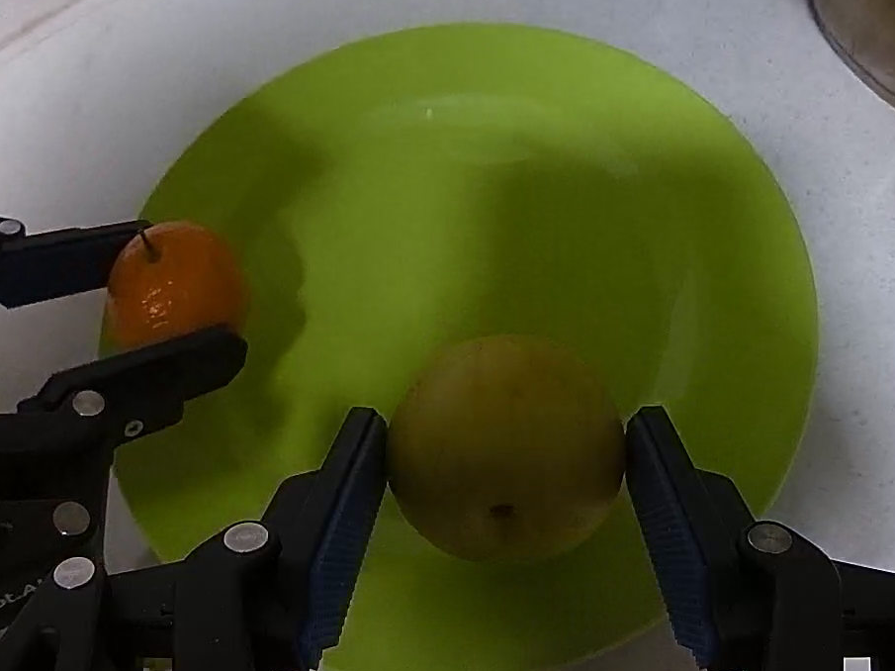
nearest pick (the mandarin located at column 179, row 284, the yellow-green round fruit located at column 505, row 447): the yellow-green round fruit
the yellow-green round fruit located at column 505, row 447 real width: 4 centimeters
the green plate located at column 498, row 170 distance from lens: 21 centimeters
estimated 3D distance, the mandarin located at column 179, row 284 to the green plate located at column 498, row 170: 11 centimeters
